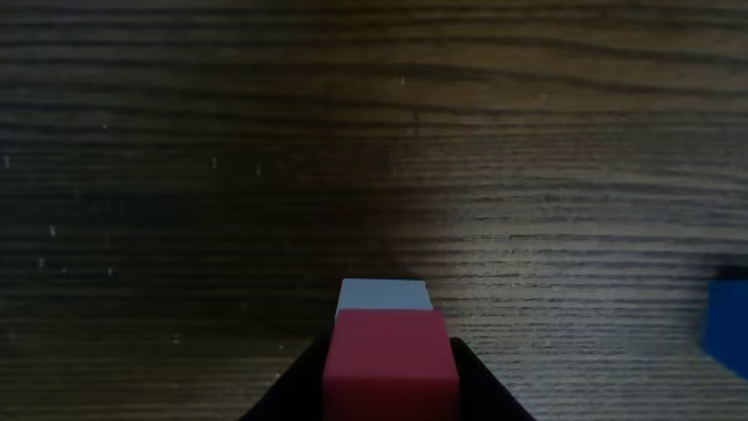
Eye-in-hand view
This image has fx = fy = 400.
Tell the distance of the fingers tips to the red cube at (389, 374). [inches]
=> About 1.1 in.
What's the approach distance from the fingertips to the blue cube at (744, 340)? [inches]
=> About 1.0 in.
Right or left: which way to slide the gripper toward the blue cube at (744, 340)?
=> Right.
